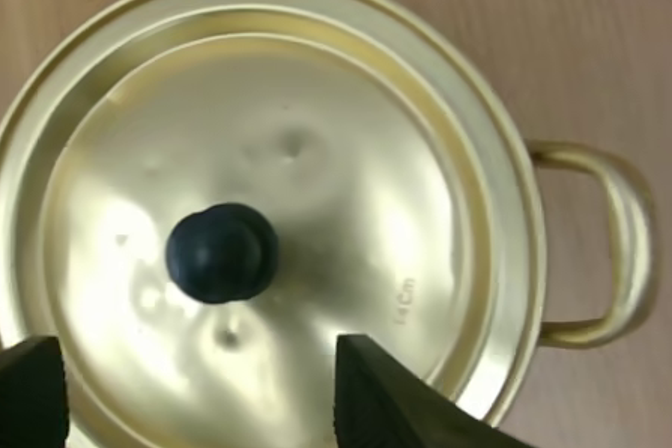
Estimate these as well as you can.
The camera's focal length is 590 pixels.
- Is the round black knob @ (223, 248) too wide for fingers limited to a 12 mm opening?
= yes
- If you start at the lid @ (283, 101) and move toward the round black knob @ (223, 248) in the picture, do you go down or up?
= down
- Considering only horizontal position, should the round black knob @ (223, 248) be moved right or left to be centred in the frame?
= right
